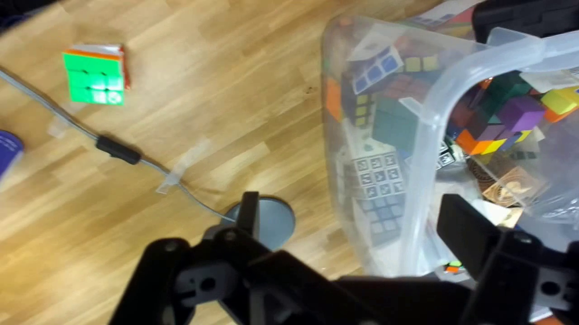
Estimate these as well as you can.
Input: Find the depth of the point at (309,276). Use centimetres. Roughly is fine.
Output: ~9 cm
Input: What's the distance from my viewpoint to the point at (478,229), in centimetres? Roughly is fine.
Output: ~13 cm
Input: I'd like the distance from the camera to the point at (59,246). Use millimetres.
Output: ~550 mm
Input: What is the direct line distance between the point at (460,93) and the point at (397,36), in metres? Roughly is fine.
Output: ~0.15 m
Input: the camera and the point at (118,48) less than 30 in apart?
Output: yes
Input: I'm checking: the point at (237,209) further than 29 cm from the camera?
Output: yes
